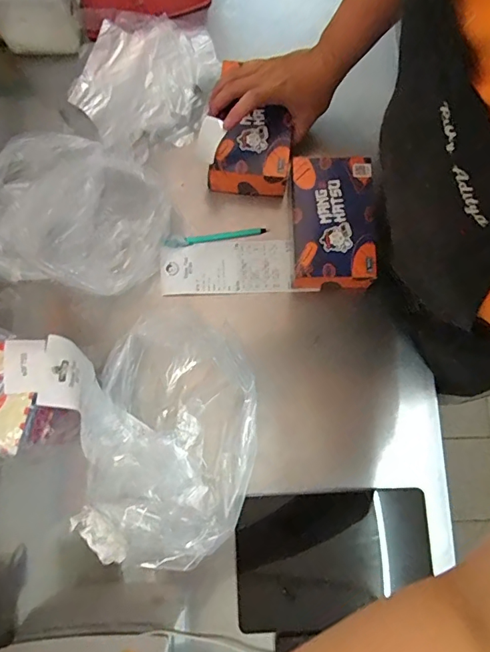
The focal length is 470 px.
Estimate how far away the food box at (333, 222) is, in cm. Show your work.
Edge pixels: (338, 157), (342, 287)
Real size ≈ 18.6 cm
Apparent size = √((342 - 338)² + (287 - 157)²) = 130 px
Depth = focal length × real size / apparent size = 470 × 18.6 / 130 = 67.2 cm
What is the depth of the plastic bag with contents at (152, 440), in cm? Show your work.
Edge pixels: (166, 312), (166, 569)
Real size ≈ 33.3 cm
Apparent size = 569 - 312 = 257 px
Depth = focal length × real size / apparent size = 470 × 33.3 / 257 = 60.9 cm
